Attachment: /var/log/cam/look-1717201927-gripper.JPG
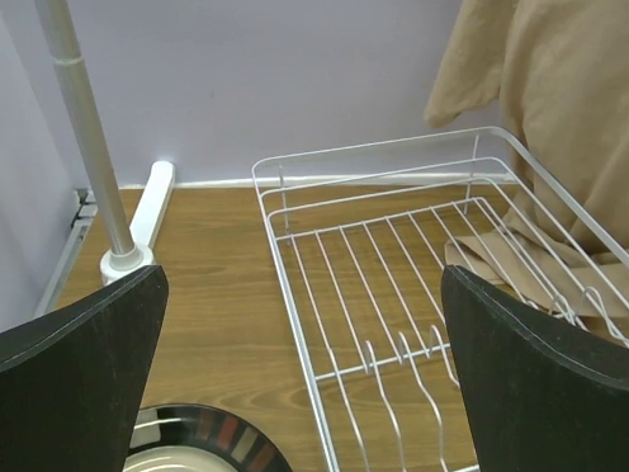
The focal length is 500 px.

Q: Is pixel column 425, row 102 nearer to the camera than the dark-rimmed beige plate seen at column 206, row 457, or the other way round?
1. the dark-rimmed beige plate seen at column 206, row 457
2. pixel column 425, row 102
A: 1
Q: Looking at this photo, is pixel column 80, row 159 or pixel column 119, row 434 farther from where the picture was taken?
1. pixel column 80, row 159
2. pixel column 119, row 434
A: 1
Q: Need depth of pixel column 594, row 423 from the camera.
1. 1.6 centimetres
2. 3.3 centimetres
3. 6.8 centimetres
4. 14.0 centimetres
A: 3
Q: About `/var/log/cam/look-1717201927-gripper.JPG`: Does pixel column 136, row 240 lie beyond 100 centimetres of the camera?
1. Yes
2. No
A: 2
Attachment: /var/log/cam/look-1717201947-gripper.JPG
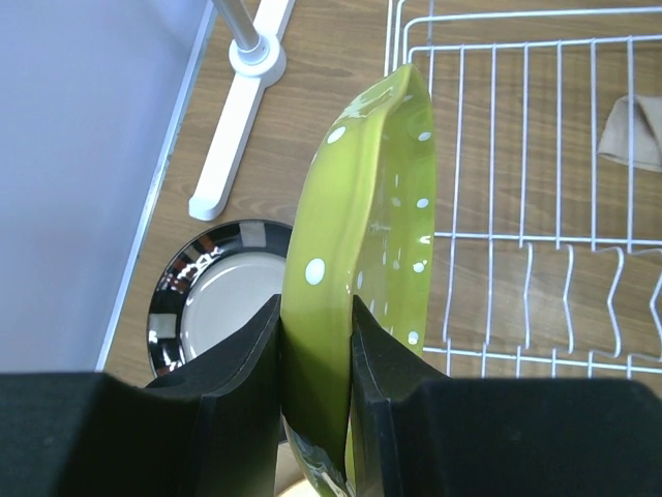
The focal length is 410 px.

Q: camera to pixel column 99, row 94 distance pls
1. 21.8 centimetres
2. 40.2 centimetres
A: 2
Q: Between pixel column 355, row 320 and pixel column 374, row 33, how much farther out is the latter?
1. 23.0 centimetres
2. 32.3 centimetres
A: 2
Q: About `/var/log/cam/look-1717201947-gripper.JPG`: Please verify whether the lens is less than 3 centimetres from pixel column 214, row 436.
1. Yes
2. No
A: 2
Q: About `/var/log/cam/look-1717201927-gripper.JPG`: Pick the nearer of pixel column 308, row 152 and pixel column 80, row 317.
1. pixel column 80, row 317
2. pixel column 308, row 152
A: 1
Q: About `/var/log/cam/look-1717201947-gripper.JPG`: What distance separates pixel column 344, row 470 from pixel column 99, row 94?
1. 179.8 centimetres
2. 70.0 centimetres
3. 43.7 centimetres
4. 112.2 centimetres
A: 3
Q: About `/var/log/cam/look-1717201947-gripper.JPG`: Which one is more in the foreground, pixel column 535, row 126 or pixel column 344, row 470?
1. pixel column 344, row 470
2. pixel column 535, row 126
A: 1
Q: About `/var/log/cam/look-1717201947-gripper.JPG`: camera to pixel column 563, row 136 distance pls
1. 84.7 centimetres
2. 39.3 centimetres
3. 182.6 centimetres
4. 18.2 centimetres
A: 2
